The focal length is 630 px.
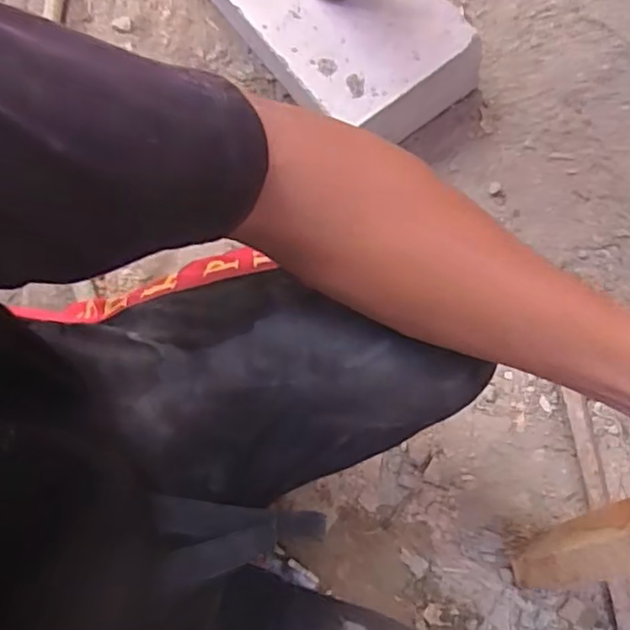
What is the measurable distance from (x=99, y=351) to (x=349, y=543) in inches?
14.15

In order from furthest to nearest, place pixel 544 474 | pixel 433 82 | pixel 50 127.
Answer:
1. pixel 433 82
2. pixel 544 474
3. pixel 50 127

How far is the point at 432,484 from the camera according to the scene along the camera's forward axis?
67.6cm

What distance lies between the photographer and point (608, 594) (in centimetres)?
61.7

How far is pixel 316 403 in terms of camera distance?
38.8cm

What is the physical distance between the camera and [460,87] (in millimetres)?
763

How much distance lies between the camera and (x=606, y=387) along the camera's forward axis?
11.73 inches

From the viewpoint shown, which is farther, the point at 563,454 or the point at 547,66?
the point at 547,66

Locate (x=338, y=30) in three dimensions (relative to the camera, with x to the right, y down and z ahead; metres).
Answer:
(0.034, -0.322, 0.735)

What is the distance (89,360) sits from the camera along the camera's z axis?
45.5 centimetres

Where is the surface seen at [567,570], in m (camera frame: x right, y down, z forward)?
(0.202, 0.205, 0.471)

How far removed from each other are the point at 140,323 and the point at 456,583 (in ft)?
1.402

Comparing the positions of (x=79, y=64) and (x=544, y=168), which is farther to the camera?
(x=544, y=168)

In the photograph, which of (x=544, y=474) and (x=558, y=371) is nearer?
(x=558, y=371)

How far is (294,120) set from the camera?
307 mm

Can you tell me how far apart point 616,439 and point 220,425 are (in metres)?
0.466

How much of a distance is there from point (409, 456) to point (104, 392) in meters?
0.360

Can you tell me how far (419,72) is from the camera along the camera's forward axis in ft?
2.318

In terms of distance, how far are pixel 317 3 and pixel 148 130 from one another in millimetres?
554

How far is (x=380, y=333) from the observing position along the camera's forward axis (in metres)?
0.373

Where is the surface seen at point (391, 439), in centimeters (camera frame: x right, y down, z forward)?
(5.3, 8.2, 41.5)

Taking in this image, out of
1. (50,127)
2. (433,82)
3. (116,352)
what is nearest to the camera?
(50,127)

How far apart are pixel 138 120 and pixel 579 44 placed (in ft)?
2.378
